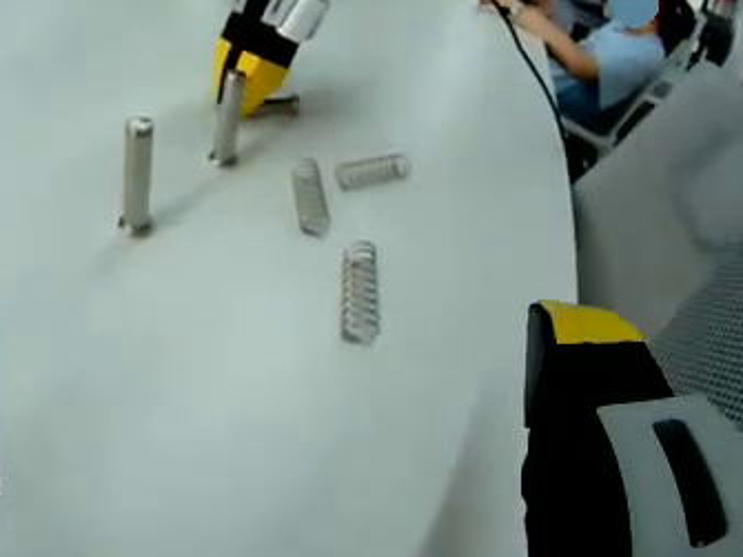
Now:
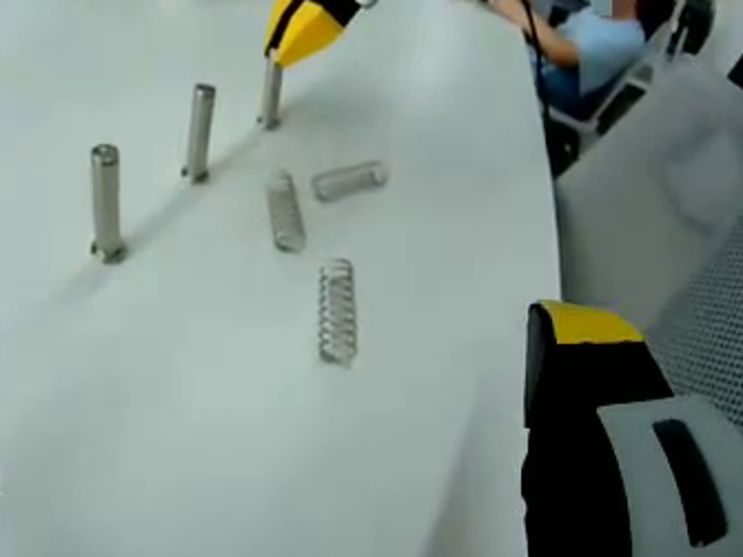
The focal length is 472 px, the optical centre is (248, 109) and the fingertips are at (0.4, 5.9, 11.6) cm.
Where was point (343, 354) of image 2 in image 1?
[364, 333]
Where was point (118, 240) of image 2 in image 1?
[146, 215]
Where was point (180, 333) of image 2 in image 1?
[204, 309]
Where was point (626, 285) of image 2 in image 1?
[639, 286]
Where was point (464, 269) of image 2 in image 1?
[482, 260]
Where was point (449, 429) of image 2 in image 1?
[456, 417]
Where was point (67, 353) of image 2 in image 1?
[90, 326]
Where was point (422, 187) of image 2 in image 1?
[444, 180]
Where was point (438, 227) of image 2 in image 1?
[457, 219]
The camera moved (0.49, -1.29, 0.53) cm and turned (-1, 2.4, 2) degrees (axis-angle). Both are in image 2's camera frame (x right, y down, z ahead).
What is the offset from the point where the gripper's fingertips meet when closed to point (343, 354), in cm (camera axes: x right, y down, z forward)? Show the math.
In image 1: (364, 333)
Lens distortion: too large to triangulate
Depth ~ 17.7 cm
Right of the camera ~ 4.0 cm
Down from the camera ~ 10.4 cm
Offset = (right, down, depth) - fingertips = (4.0, 10.4, 17.7) - (0.4, 5.9, 11.6) = (3.6, 4.5, 6.1) cm
Is that point where the fingertips would close? no
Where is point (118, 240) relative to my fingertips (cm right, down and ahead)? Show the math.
In image 1: (146, 215)
Lens distortion: too large to triangulate
Depth ~ 20.6 cm
Right of the camera ~ -6.0 cm
Down from the camera ~ 6.1 cm
Offset = (right, down, depth) - fingertips = (-6.0, 6.1, 20.6) - (0.4, 5.9, 11.6) = (-6.4, 0.2, 9.0) cm
Is that point where the fingertips would close? no
